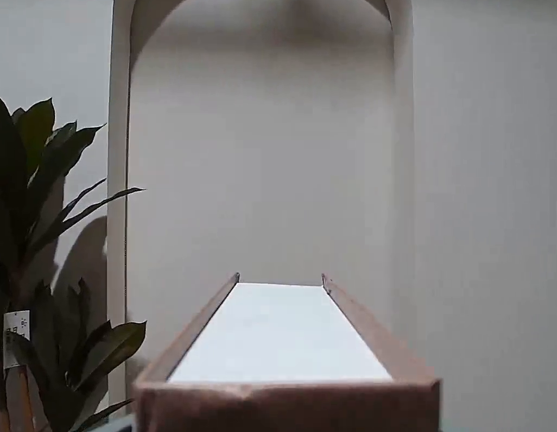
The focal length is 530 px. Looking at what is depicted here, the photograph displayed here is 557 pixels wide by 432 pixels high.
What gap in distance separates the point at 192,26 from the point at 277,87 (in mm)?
312

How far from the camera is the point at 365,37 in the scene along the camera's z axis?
1.604m

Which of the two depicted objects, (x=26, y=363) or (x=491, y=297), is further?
(x=491, y=297)

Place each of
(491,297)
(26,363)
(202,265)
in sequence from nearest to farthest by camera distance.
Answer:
(26,363)
(491,297)
(202,265)

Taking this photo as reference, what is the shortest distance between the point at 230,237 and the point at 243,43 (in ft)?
1.893

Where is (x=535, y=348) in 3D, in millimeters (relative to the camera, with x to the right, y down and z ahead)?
(702, 354, 1374)

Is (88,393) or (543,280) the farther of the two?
(543,280)

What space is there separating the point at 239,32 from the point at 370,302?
0.891 metres

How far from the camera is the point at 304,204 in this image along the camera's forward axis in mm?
1560

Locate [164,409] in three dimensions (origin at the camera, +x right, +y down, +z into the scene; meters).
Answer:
(-0.017, 0.028, 0.076)

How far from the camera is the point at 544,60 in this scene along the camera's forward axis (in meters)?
1.434

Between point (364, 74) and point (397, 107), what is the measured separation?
141mm

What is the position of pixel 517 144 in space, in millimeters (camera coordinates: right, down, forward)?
(649, -201, 1412)

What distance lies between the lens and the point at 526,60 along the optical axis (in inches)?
56.33

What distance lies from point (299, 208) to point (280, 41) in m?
0.501

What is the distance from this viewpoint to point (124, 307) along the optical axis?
59.30 inches

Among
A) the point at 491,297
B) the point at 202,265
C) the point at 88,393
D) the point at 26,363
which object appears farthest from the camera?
the point at 202,265

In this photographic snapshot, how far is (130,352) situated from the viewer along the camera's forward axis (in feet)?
4.130

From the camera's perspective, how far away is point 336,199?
1.563 m

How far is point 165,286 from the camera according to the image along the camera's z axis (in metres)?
1.530

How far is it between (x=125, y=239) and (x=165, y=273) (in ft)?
0.497

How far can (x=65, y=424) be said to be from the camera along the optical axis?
3.969 ft
